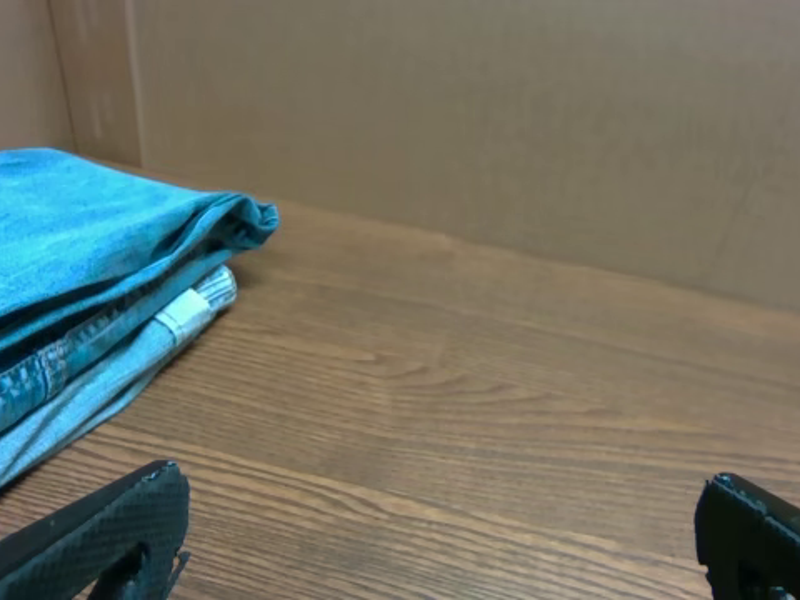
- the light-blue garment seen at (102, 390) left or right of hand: left
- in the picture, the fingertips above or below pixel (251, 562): above
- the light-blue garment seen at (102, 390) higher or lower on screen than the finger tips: higher
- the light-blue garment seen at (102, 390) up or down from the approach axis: down
